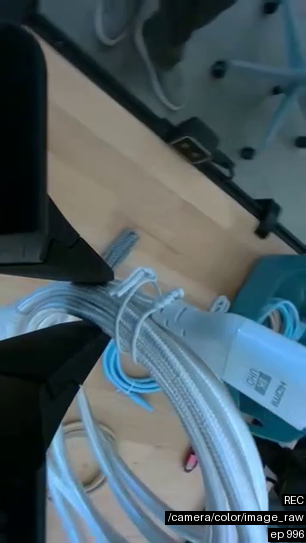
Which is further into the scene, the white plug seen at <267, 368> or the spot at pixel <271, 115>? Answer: the spot at pixel <271, 115>
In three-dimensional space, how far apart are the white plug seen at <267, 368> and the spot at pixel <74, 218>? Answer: about 291 mm
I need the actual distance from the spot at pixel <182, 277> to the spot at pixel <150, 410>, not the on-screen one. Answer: about 219 mm
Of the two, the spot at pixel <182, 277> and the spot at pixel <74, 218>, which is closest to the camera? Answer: the spot at pixel <74, 218>
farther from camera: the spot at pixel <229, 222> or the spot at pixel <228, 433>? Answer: the spot at pixel <229, 222>
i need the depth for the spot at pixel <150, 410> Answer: about 435 mm
